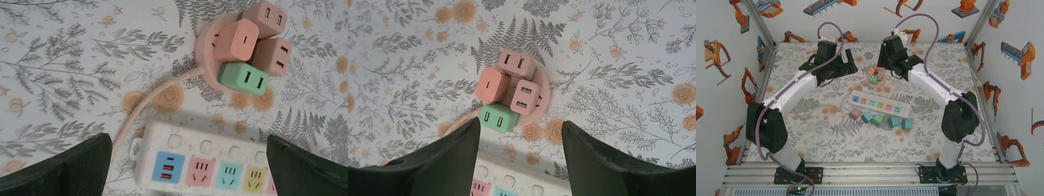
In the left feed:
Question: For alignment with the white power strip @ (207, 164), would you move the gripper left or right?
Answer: Right, that's it.

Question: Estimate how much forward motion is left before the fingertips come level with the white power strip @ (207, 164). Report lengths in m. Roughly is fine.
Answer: 0.06 m ahead.

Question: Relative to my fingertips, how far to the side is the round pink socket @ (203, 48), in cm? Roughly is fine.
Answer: Best guess: 2 cm to the right.

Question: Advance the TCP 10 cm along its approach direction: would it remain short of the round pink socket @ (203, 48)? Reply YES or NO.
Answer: YES.

